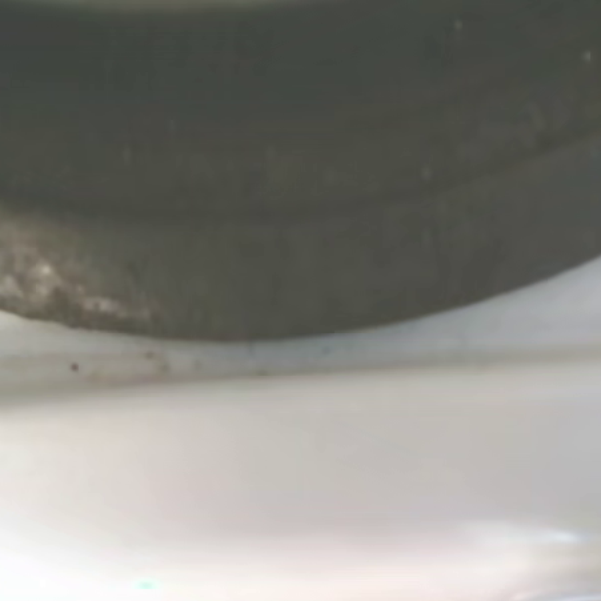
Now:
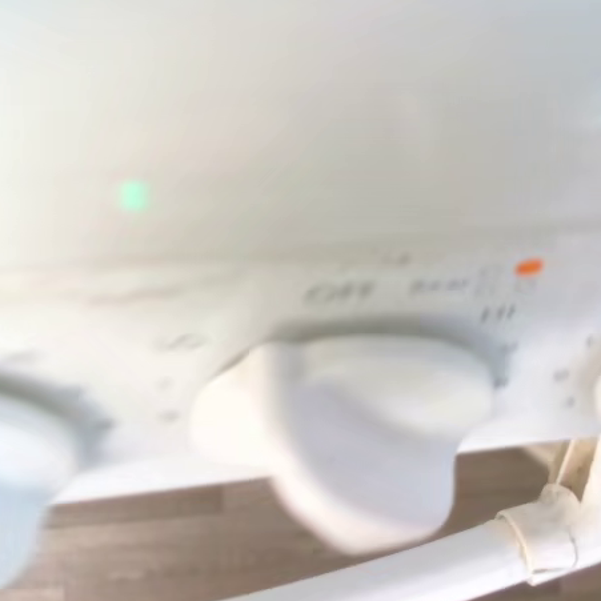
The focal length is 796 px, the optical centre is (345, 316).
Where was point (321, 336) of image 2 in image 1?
out of view
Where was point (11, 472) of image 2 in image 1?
out of view
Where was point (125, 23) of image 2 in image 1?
[64, 549]
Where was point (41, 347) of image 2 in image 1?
out of view
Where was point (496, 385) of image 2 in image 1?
out of view
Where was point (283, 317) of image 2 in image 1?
out of view
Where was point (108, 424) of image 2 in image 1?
out of view
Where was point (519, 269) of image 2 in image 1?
out of view
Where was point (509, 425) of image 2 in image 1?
out of view
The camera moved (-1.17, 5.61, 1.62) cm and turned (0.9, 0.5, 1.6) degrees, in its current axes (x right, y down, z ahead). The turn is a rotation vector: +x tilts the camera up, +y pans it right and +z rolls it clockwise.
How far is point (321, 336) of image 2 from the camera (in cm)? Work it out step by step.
Match in image 1: out of view, so can't triangulate
Estimated depth ≈ 11.6 cm
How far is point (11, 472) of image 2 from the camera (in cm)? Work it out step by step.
Match in image 1: out of view, so can't triangulate
Estimated depth ≈ 12.8 cm
